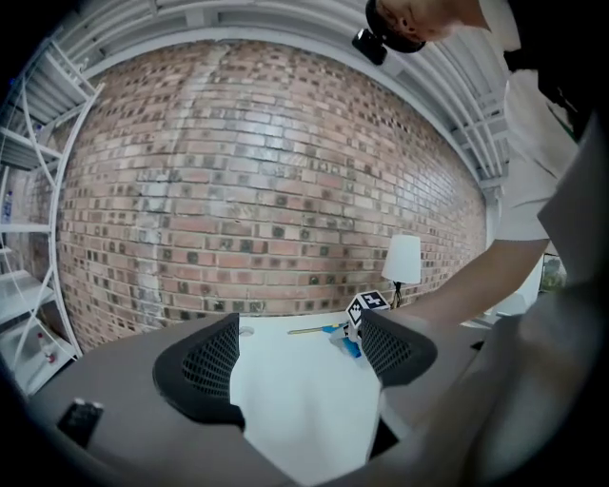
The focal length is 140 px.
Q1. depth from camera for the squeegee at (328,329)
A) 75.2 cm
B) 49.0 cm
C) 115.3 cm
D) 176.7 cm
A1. B)

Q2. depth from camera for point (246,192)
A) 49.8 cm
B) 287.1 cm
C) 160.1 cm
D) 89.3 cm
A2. A)

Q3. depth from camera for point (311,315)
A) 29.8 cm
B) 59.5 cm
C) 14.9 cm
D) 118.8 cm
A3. B)

